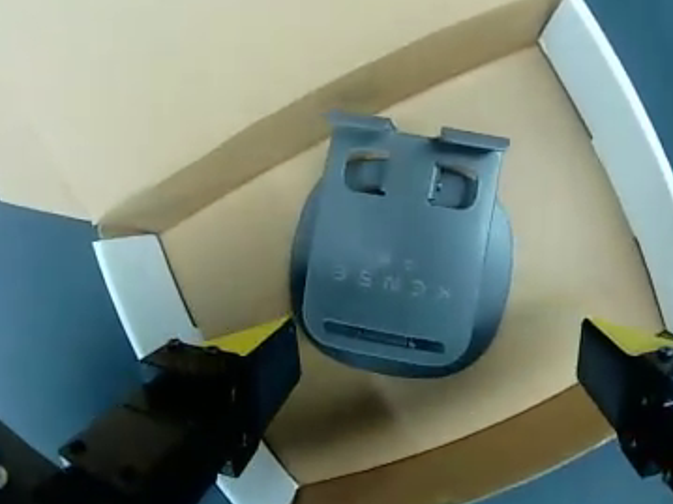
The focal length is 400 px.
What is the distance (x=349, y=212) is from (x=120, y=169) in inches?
3.43

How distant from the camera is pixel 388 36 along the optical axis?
0.346 feet

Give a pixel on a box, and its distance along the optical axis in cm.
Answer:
(619, 148), 11.0 cm

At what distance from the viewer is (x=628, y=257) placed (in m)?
0.128

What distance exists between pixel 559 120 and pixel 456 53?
5.1cm

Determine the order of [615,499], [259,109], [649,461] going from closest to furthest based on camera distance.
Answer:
[649,461] < [259,109] < [615,499]

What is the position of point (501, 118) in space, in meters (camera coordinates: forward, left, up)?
(0.137, -0.063, 0.051)

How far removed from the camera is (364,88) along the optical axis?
0.418 feet

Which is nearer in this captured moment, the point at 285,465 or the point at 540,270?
the point at 540,270

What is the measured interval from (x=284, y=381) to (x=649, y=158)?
0.136m

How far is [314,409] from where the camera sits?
17.1 cm

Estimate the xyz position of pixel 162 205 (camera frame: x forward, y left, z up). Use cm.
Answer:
(15.1, 7.3, 1.6)

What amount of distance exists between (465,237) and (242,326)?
0.347 feet

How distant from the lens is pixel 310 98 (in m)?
0.122

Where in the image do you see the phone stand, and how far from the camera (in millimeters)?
[403, 268], 133 millimeters

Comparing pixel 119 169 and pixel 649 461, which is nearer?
pixel 649 461

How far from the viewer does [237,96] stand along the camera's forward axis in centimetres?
11.4

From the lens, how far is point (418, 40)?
4.25 inches

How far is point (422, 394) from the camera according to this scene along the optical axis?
0.515ft
